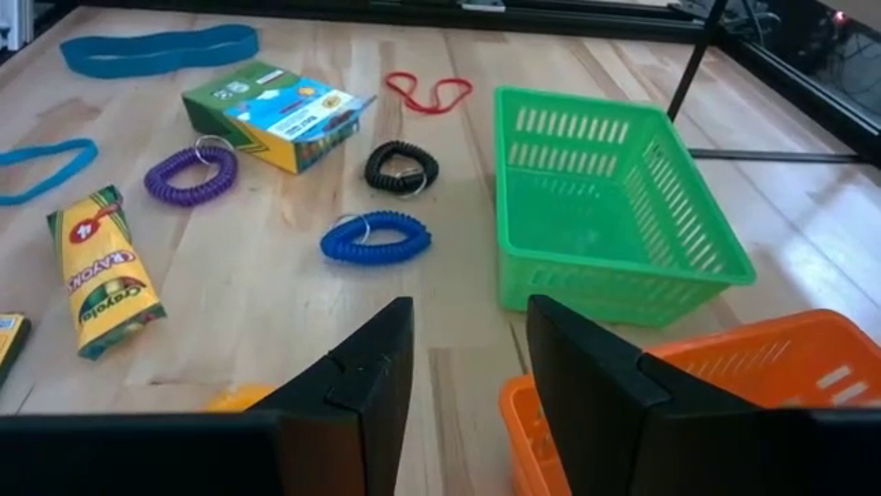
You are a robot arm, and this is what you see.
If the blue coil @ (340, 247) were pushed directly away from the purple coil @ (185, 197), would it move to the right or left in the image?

right

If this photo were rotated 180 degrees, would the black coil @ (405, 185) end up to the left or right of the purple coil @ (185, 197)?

left

